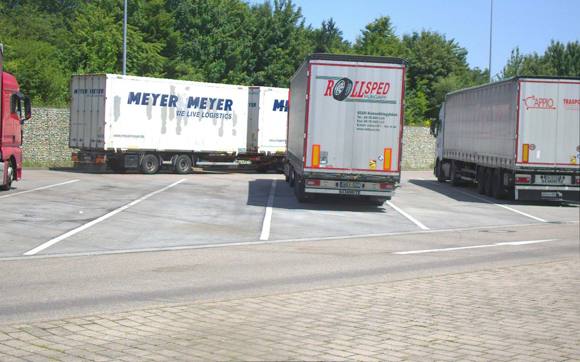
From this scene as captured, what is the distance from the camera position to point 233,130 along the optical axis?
152ft

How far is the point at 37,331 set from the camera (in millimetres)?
7792

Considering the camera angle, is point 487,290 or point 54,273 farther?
point 54,273

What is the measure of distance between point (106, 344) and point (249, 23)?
175 ft

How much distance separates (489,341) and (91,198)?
66.4 feet

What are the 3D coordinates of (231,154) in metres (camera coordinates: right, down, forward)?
(-2.56, -1.01, 46.72)

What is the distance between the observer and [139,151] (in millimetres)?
43249

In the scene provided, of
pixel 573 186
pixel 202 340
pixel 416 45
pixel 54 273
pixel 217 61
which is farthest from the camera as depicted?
pixel 416 45

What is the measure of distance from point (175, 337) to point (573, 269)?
6.83m

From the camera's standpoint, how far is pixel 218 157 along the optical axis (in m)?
46.6

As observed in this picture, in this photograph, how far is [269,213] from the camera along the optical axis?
25.2m

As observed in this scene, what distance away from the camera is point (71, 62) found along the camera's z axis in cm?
5206

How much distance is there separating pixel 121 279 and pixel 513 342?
5.86 m

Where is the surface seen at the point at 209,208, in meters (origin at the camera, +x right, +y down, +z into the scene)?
(-1.93, 0.78, 25.52)

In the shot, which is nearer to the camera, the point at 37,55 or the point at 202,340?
the point at 202,340

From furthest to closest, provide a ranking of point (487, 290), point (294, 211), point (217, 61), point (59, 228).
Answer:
point (217, 61) → point (294, 211) → point (59, 228) → point (487, 290)

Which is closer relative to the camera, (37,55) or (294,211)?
(294,211)

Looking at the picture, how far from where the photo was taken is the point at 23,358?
696 centimetres

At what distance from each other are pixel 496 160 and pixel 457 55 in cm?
3626

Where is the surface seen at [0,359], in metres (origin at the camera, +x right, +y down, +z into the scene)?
(-1.94, 1.22, 6.97)

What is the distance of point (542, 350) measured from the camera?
25.6ft

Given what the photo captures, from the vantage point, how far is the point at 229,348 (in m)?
7.48

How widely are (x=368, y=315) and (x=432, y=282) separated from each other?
95.2 inches
